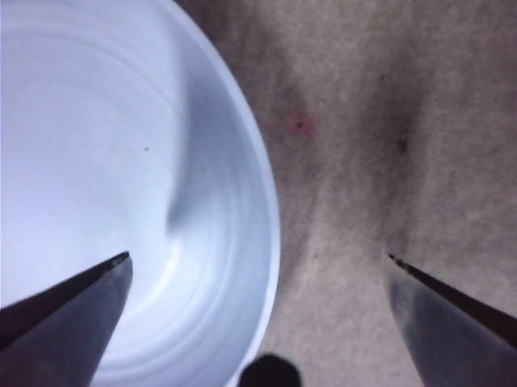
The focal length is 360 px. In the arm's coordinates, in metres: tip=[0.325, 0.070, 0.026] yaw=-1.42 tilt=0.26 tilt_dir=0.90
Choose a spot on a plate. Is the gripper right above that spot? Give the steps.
Plate: at (133, 151)
Spot straight below the gripper: (264, 262)
Gap right in the image ≈ -0.056 m
Gap up in the image ≈ 0.039 m
Image right, in the arm's axes = (cos(yaw), sin(yaw)) = (cos(-1.42), sin(-1.42)) = (0.150, -0.989)
Image up, in the arm's axes = (-sin(yaw), cos(yaw)) = (0.989, 0.150)
Move = gap right × image right + gap up × image up = -0.056 × (0.150, -0.989) + 0.039 × (0.989, 0.150) = (0.030, 0.061) m
Target = tip + move = (0.325, 0.070) + (0.030, 0.061) = (0.355, 0.131) m
Distance to move = √(0.030² + 0.061²) = 0.068 m
Lined up (within 0.02 m)? 0.068 ≥ 0.02, so no
